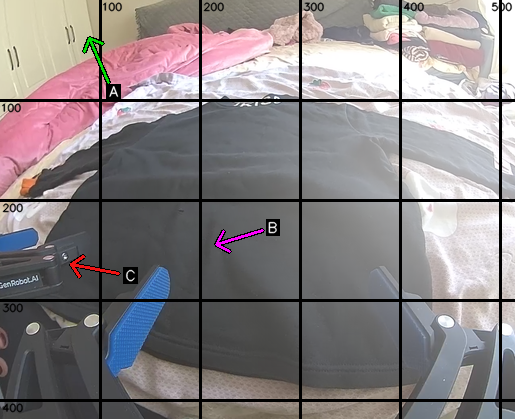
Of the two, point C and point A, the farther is point A.
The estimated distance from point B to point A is 315.0 cm.
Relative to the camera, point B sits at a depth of 21.9 cm.
